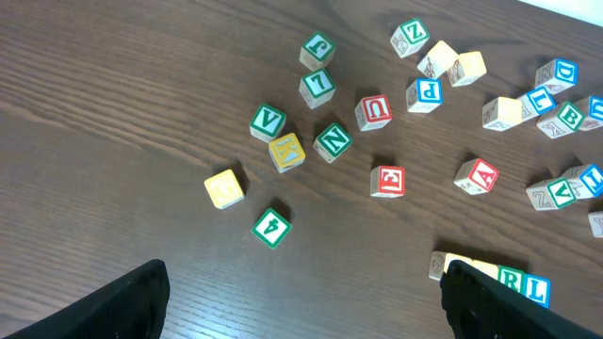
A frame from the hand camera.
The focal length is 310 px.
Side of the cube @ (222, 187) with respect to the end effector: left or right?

left

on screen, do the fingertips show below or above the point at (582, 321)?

above

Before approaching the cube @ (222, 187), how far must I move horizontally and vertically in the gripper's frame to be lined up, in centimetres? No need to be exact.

left 8cm; down 8cm

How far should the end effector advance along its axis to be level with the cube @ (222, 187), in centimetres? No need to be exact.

20cm

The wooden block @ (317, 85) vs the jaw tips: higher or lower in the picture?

higher

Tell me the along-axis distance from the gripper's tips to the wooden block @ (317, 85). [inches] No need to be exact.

11in

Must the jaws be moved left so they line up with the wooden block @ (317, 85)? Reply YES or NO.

NO

